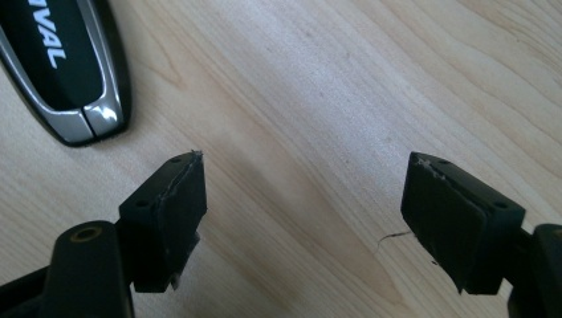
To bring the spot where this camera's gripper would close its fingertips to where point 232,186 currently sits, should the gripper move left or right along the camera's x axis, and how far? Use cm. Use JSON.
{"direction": "left", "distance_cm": 3.0}

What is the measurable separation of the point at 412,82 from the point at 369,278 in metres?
0.097

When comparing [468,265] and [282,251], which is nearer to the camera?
[468,265]

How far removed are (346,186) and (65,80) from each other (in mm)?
121

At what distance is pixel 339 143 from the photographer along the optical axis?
134 millimetres

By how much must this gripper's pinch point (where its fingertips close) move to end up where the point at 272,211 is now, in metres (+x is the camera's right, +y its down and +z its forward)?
(-0.012, 0.015, 0.018)

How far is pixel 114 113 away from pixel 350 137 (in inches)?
3.86

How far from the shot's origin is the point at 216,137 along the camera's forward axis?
4.91 inches

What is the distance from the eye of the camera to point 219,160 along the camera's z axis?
12.5cm

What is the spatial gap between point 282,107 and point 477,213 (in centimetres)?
8.4

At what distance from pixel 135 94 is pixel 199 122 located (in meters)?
0.028

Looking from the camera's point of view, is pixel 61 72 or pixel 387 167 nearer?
pixel 61 72

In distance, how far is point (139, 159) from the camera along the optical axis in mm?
120

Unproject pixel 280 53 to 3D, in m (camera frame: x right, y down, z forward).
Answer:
(0.000, -0.047, 0.127)

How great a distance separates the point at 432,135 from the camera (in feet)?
0.462

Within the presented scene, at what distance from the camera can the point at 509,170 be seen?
0.488ft

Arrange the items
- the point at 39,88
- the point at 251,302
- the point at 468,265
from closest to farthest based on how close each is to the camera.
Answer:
the point at 468,265
the point at 39,88
the point at 251,302

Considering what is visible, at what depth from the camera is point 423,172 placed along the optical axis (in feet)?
0.292

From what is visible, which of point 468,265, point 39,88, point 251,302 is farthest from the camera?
point 251,302

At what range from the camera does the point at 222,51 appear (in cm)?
12.3

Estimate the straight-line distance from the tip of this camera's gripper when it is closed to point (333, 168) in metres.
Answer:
0.027

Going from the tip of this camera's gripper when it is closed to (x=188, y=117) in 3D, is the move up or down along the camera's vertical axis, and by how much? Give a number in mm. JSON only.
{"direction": "up", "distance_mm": 26}

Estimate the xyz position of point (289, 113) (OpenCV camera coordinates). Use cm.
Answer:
(0.4, -2.1, 12.9)

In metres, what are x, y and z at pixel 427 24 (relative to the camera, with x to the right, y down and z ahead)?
(0.071, -0.065, 0.137)

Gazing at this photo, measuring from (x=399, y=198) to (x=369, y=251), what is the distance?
3.0cm

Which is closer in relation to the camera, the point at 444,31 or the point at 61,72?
the point at 61,72

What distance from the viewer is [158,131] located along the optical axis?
121mm
